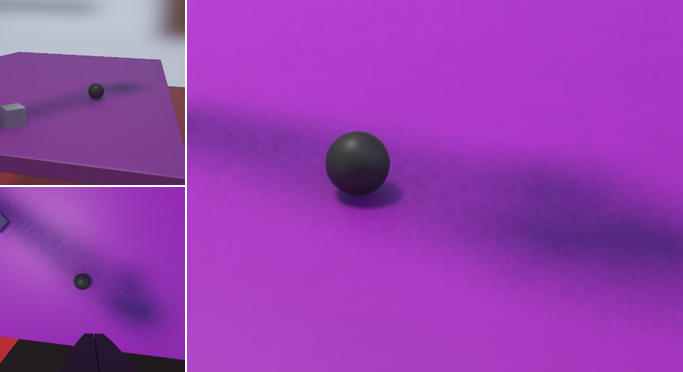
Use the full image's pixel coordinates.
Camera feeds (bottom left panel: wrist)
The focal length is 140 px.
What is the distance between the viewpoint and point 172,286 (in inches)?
14.89

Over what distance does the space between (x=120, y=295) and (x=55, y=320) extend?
0.185 m

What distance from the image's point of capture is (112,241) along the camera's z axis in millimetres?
350

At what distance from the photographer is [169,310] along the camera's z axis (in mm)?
390

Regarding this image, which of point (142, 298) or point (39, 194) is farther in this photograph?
point (142, 298)

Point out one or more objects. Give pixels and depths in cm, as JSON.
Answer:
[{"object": "ball", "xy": [81, 281], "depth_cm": 32.4}]

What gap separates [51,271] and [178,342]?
0.395 m

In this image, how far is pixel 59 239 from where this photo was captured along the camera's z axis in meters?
0.343

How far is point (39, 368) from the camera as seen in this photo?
0.684 m

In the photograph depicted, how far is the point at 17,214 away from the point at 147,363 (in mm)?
968

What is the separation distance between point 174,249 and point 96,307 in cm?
24.0

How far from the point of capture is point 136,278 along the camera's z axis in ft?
1.214

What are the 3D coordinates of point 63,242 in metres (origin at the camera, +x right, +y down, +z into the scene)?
(-0.070, -0.089, 0.345)

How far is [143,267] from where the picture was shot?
36.6 cm

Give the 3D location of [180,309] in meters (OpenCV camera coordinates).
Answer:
(0.231, 0.078, 0.391)

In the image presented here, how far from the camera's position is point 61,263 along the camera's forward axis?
1.159 ft
